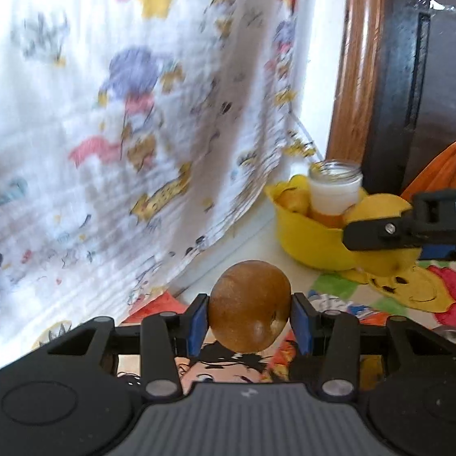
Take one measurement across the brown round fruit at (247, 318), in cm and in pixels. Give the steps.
Actual span ≈ 4.5 cm
Opposite edges: (245, 352), (253, 260)
Span in the image = sqrt((253 - 245)^2 + (352 - 260)^2) = 92 px
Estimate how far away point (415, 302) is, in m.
0.406
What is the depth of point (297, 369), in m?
0.292
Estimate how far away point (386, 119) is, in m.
0.683
